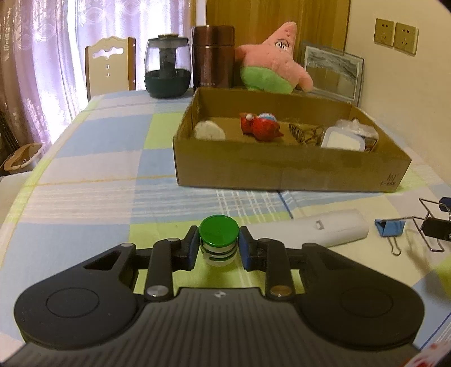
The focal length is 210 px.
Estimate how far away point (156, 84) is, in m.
0.464
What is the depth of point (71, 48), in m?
0.941
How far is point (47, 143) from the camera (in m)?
1.316
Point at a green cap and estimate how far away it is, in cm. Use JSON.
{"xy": [218, 231], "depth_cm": 14.5}
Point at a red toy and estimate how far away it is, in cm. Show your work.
Pixel: (265, 129)
Edges: (240, 124), (281, 132)
Apparent span = √((281 - 240)² + (132 - 124)²) = 42 px
Real span ≈ 6.9 cm
Depth = focal length · real span / apparent span = 210 · 6.9 / 42 = 34.5 cm
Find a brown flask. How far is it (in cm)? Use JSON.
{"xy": [213, 42], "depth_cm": 43.0}
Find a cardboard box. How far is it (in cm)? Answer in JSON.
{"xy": [238, 162], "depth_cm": 22.4}
